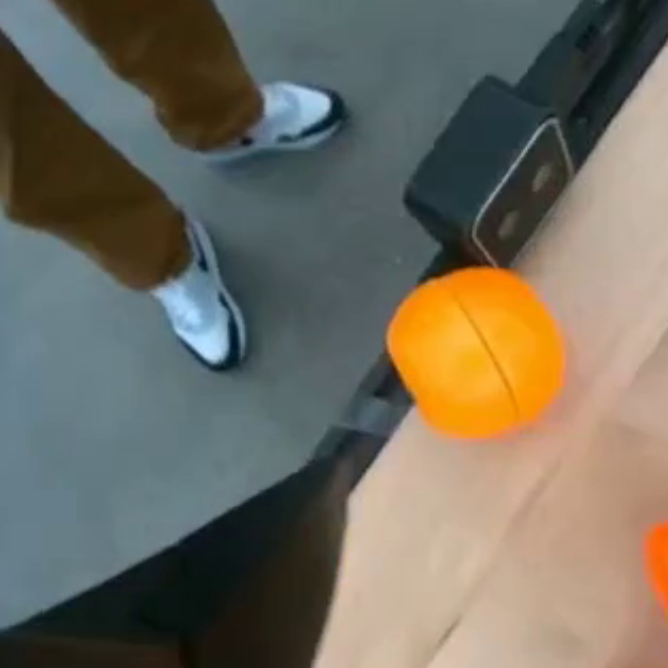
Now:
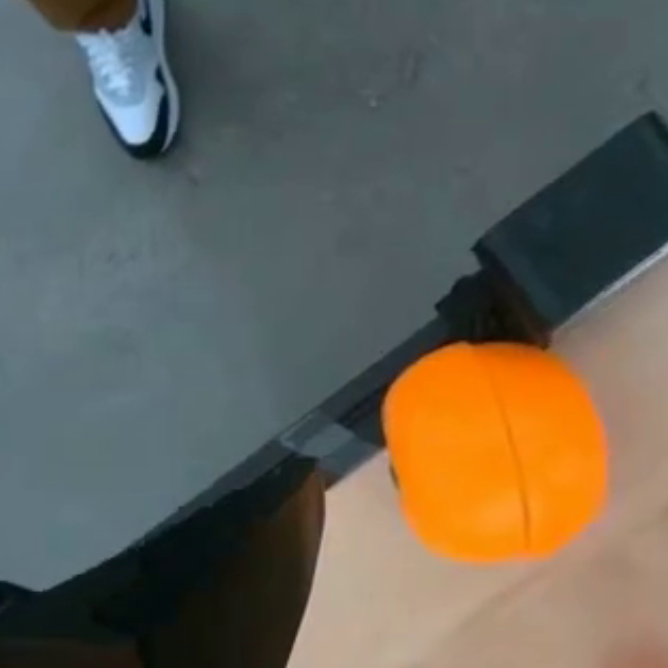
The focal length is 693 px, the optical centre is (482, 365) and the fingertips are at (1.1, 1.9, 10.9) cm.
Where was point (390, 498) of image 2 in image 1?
[420, 424]
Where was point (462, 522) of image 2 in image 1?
[461, 403]
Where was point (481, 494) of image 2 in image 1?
[468, 373]
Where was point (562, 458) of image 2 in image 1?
[520, 335]
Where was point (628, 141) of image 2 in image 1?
[481, 98]
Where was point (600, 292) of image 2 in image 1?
[494, 192]
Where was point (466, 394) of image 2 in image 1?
[440, 312]
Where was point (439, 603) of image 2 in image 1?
[489, 506]
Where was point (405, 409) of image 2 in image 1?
[400, 338]
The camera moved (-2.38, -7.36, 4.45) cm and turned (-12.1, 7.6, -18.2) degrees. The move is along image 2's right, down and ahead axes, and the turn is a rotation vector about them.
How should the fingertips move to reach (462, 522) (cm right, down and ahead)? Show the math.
Same point in image 1: (461, 403)
Lens distortion: small
With the camera's turn undone = (461, 403) rotated by (12.1, -7.6, 18.2) degrees = (381, 234)
Parallax in y = 234 - 522 = -288 px
Pixels from centre = 234 - 365 = -131 px
Depth = (focal length * move down - pixels from centre * move ahead) / parallax = (693 * (-7.36) - (-131) * 4.45) / (-288) = (-5100.48 - (-582.95)) / (-288) = -4517.53 / (-288) = 15.7 cm
Right of the camera = (x - centre x) * depth / focal length = (462 - 482) * 15.7 / 693 = -0.5 cm
Down from the camera = (y - centre y) * depth / focal length = (522 - 365) * 15.7 / 693 = 3.6 cm
From the fingertips = (right, down, depth) - fingertips = (-0.5, 3.6, 15.7) - (1.1, 1.9, 10.9) = (-1.6, 1.7, 4.8) cm
Between the fingers? no
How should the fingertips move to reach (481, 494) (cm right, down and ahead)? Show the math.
Same point in image 1: (468, 373)
Lens distortion: small
With the camera's turn undone = (468, 373) rotated by (12.1, -7.6, 18.2) degrees = (397, 206)
Parallax in y = 206 - 494 = -288 px
Pixels from centre = 206 - 365 = -159 px
Depth = (focal length * move down - pixels from centre * move ahead) / parallax = (693 * (-7.36) - (-159) * 4.45) / (-288) = (-5100.48 - (-707.55)) / (-288) = -4392.93 / (-288) = 15.3 cm
Right of the camera = (x - centre x) * depth / focal length = (481 - 482) * 15.3 / 693 = 0.0 cm
Down from the camera = (y - centre y) * depth / focal length = (494 - 365) * 15.3 / 693 = 2.8 cm
From the fingertips = (right, down, depth) - fingertips = (0.0, 2.8, 15.3) - (1.1, 1.9, 10.9) = (-1.1, 0.9, 4.4) cm
Between the fingers? no
